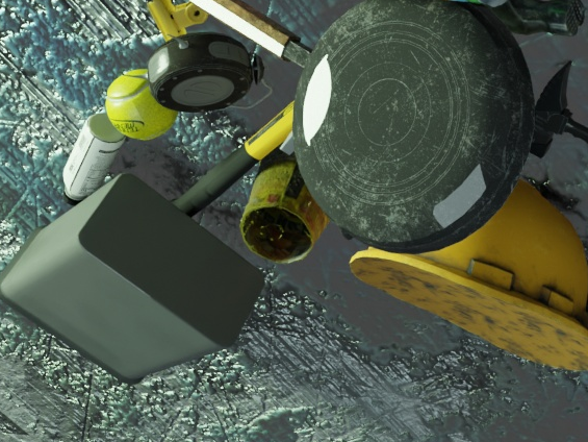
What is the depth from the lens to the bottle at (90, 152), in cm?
96.7
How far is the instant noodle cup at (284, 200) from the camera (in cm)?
89.5
